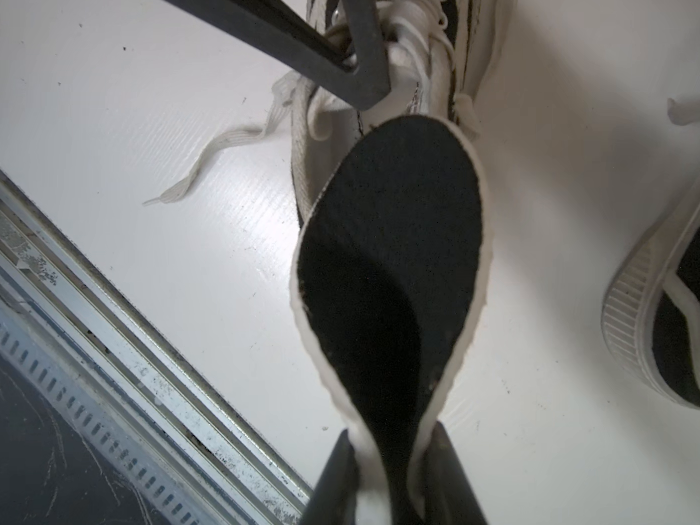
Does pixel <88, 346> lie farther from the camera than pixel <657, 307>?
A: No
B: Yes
B
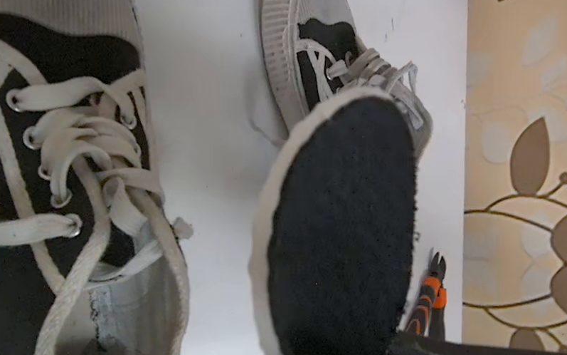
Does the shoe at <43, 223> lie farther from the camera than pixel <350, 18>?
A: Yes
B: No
B
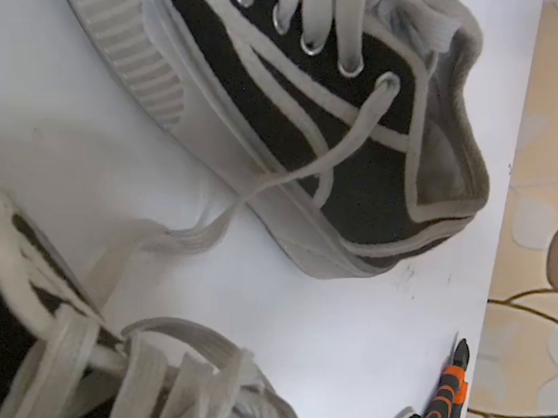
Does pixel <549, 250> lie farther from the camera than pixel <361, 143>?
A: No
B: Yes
B
